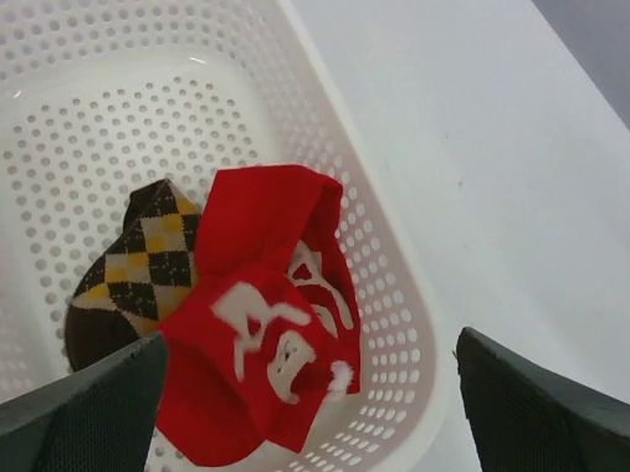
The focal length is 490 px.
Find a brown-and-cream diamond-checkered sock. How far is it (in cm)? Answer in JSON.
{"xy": [139, 281], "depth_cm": 29.6}
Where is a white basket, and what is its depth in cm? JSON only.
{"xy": [62, 95], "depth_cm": 34.6}
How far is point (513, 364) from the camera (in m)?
0.112
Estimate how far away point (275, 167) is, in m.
0.310
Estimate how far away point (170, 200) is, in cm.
30.6
